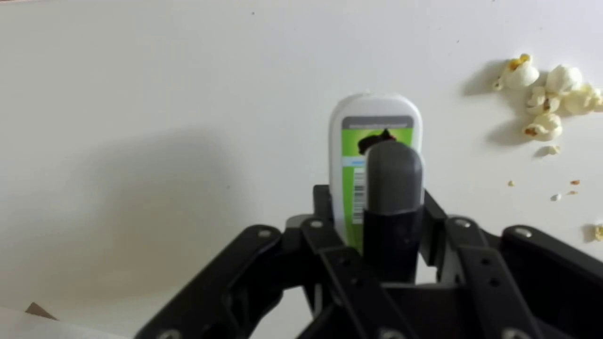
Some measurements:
| depth margin pixel [115, 90] over the rounded black-and-grey bar @ [393, 183] | 97 mm |
| point-to-point distance the rounded black-and-grey bar @ [393, 183]–pixel [115, 90] | 187 mm |
| pixel [27, 50] depth (from camera) | 215 mm |
